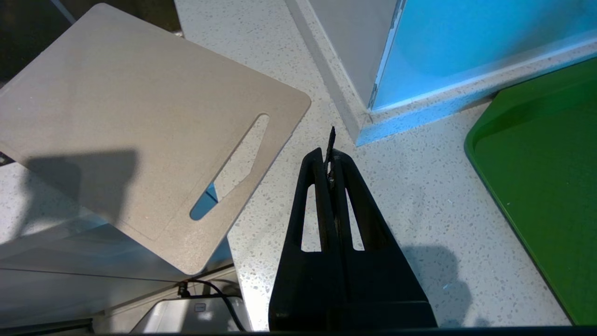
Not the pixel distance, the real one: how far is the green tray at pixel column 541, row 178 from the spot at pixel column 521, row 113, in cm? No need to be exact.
Roughly 8 cm in a straight line.

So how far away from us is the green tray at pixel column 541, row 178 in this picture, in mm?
The camera is 338 mm from the green tray at pixel column 541, row 178.

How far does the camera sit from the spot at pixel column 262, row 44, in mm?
Close to 440 mm.

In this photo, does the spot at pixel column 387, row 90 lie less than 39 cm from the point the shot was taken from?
Yes

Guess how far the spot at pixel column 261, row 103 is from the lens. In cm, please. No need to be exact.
About 40 cm from the camera.

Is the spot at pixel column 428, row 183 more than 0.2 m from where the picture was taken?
Yes

